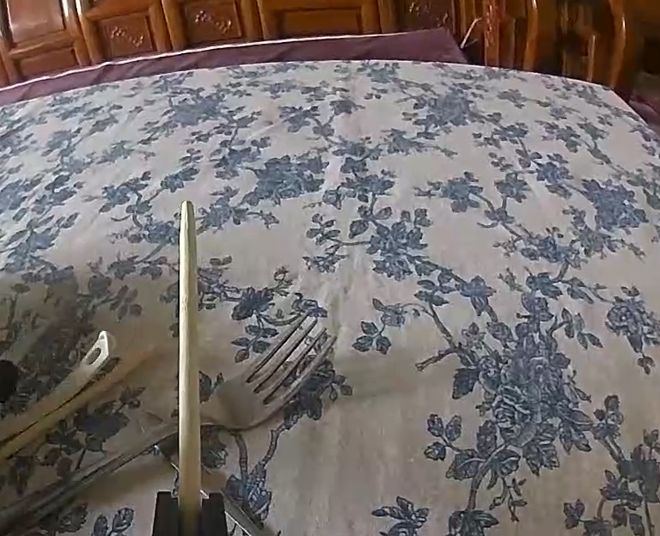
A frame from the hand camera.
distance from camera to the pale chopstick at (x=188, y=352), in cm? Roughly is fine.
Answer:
The pale chopstick at (x=188, y=352) sits about 16 centimetres away.
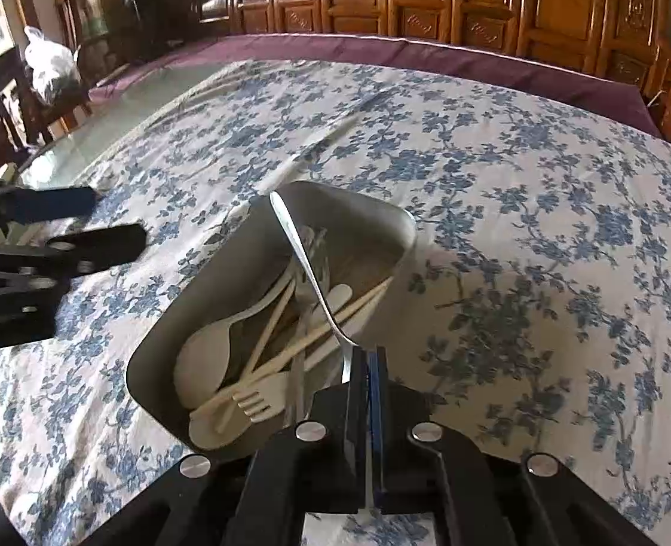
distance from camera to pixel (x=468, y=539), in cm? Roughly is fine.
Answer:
Pixel (x=468, y=539) sits about 5 centimetres away.
